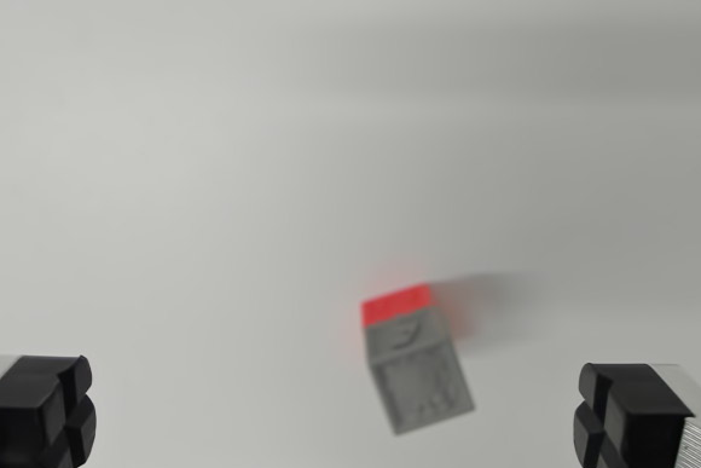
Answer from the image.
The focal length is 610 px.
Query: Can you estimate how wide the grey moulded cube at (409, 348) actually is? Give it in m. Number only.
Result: 0.053
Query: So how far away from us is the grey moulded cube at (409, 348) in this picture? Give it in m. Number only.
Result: 0.378
